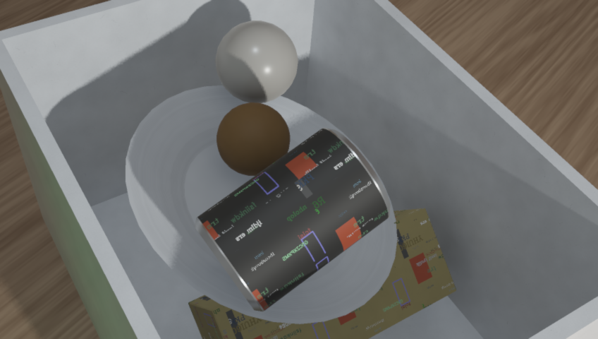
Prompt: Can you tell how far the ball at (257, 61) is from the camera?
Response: The ball at (257, 61) sits 558 mm from the camera.

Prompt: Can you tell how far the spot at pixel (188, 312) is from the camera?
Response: The spot at pixel (188, 312) sits 639 mm from the camera.

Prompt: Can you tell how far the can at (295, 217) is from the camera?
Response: The can at (295, 217) sits 439 mm from the camera.

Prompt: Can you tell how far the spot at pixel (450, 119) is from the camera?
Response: The spot at pixel (450, 119) sits 566 mm from the camera.

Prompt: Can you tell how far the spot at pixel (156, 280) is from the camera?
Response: The spot at pixel (156, 280) sits 659 mm from the camera.

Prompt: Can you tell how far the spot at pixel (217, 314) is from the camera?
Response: The spot at pixel (217, 314) sits 525 mm from the camera.

